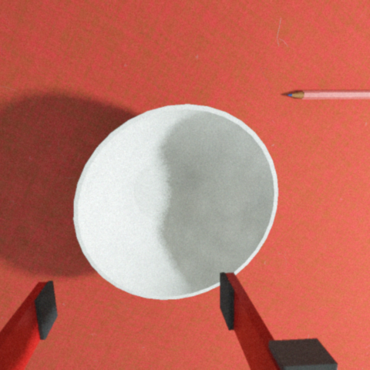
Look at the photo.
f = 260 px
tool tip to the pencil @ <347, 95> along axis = 14.6cm
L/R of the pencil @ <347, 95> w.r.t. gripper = Right
